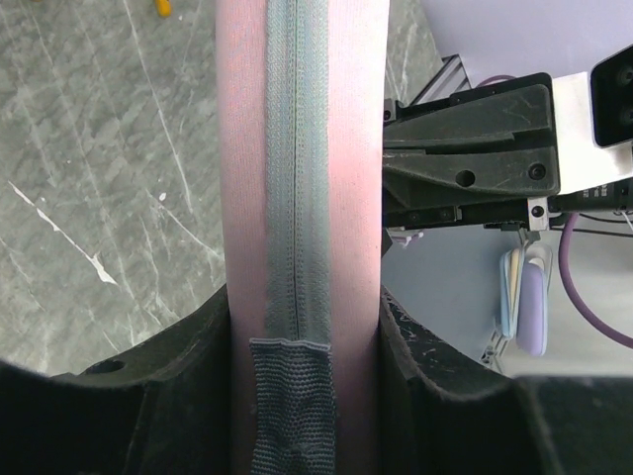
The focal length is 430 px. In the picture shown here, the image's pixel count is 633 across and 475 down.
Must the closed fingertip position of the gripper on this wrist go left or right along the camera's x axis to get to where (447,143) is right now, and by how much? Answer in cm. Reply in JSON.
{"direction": "right", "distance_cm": 6.3}

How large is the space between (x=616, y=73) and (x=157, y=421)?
231 millimetres

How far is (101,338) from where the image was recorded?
1.247 feet

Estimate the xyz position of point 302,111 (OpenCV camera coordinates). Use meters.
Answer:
(-0.003, -0.028, 0.096)

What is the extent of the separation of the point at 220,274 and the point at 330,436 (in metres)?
0.368

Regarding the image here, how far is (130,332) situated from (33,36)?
256 millimetres

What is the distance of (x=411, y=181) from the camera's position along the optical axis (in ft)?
0.725

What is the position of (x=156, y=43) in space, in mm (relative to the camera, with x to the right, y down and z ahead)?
(-147, -180, 398)

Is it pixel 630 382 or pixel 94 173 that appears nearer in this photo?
pixel 630 382

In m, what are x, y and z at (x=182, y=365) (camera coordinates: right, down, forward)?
(-0.024, 0.023, 0.079)

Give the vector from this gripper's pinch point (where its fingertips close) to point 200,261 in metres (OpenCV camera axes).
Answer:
(-0.117, 0.006, 0.289)

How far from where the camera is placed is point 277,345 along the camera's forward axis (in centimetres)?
9.9

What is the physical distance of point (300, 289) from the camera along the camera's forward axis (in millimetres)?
98

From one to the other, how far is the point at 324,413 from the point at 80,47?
1.250 ft

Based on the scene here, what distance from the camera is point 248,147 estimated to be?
0.098 metres

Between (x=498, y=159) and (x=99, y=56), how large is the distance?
13.39 inches

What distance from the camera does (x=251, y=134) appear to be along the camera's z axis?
0.097m

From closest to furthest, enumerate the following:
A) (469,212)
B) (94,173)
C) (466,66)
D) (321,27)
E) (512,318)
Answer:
(321,27) < (469,212) < (94,173) < (466,66) < (512,318)

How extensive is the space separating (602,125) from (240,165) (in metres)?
0.190

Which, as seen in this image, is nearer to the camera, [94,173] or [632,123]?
[632,123]

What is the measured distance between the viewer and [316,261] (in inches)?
3.84

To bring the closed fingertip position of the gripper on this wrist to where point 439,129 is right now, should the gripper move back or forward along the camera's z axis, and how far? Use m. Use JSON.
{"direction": "forward", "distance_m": 0.050}

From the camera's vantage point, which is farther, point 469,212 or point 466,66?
point 466,66

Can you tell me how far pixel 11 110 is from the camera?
330mm

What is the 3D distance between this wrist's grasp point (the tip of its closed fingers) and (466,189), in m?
0.099

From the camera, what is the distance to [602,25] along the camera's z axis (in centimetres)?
57.2

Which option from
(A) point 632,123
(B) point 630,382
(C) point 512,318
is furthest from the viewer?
(C) point 512,318
